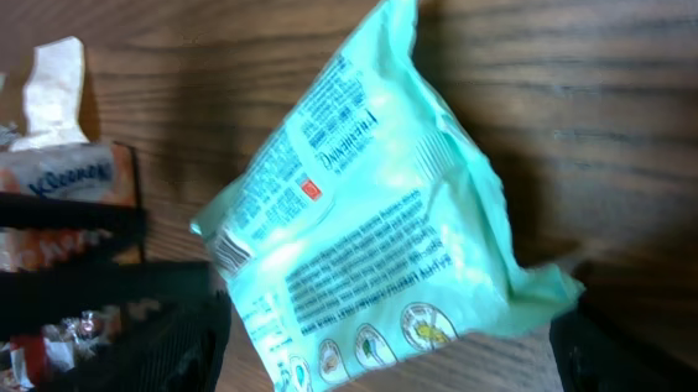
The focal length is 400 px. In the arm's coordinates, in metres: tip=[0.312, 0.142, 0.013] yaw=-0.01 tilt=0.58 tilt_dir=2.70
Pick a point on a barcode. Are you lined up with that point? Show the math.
Barcode: pixel (232, 256)
Where the gripper would land: (391, 315)
Error right in the picture ≈ -0.059 m
Error up in the picture ≈ 0.000 m
Picture right, in the arm's axes = (cos(yaw), sin(yaw)) = (cos(-0.01), sin(-0.01)) = (1.000, -0.010)
Picture up, in the arm's axes = (-sin(yaw), cos(yaw)) = (0.010, 1.000)
Move = error right · picture right + error up · picture up = -0.059 · (1.000, -0.010) + 0.000 · (0.010, 1.000) = (-0.059, 0.001) m
New position = tip + move = (0.312, 0.142) + (-0.059, 0.001) = (0.253, 0.143) m
Length of the move = √((-0.059)² + 0.001²) = 0.059 m
Lined up (within 0.02 m)? 0.059 ≥ 0.02, so no
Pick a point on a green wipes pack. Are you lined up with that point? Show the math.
Green wipes pack: pixel (355, 233)
Where the gripper would land: (391, 315)
Error right in the picture ≈ -0.010 m
Error up in the picture ≈ 0.018 m
Picture right, in the arm's axes = (cos(yaw), sin(yaw)) = (cos(-0.01), sin(-0.01)) = (1.000, -0.010)
Picture up, in the arm's axes = (-sin(yaw), cos(yaw)) = (0.010, 1.000)
Move = error right · picture right + error up · picture up = -0.010 · (1.000, -0.010) + 0.018 · (0.010, 1.000) = (-0.010, 0.018) m
New position = tip + move = (0.312, 0.142) + (-0.010, 0.018) = (0.302, 0.160) m
Length of the move = √((-0.010)² + 0.018²) = 0.021 m
Lined up (within 0.02 m)? 0.021 ≥ 0.02, so no
